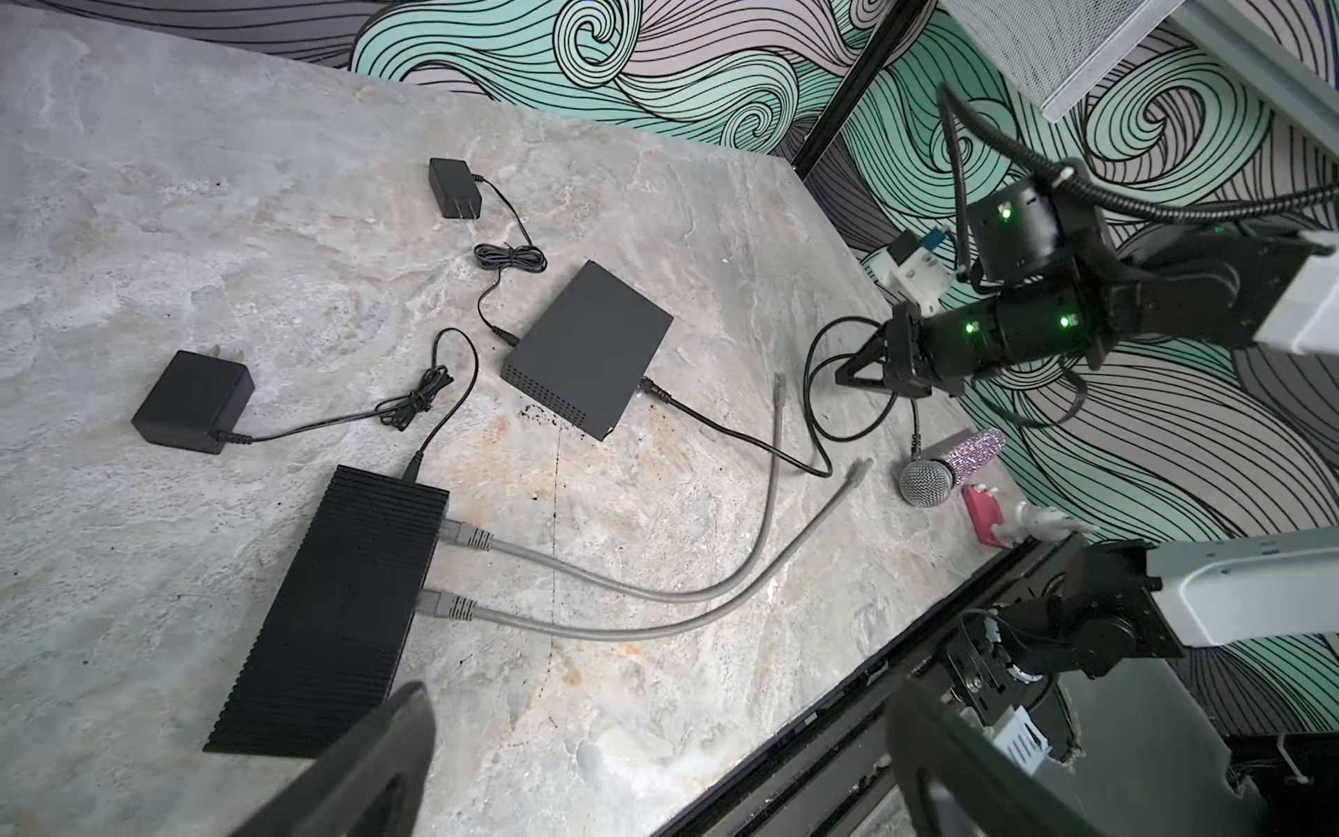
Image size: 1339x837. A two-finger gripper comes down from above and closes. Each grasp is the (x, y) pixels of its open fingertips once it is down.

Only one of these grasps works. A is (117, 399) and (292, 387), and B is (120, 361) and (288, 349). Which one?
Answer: A

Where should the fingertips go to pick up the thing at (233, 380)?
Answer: [[206, 483], [252, 355]]

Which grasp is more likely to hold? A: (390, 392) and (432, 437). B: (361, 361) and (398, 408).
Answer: A

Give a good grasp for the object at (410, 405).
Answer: [[385, 394], [455, 414]]

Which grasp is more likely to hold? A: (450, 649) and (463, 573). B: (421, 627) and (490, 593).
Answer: A

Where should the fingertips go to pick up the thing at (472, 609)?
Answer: [[455, 645], [478, 585]]

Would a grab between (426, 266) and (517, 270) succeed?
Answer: No

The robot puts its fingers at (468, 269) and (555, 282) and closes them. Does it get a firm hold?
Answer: No

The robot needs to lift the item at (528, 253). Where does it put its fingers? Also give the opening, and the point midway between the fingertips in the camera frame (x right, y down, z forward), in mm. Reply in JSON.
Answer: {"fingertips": [[465, 255], [550, 264]], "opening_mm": 82, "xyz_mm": [-147, -155, 460]}

